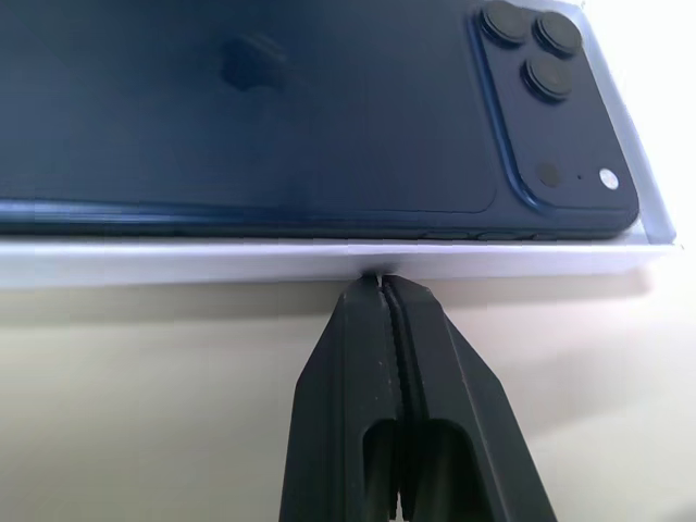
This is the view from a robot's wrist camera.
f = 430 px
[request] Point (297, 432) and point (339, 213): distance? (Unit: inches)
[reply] ~1.7 inches
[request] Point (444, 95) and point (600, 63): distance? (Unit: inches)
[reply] ~3.1 inches
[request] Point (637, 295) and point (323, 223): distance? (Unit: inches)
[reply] ~4.4 inches
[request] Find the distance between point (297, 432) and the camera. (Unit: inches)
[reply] Approximately 2.3 inches.
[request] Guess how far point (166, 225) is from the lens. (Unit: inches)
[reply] Around 3.0 inches.
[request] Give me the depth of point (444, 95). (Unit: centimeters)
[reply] Point (444, 95) sits about 11.0 centimeters away.
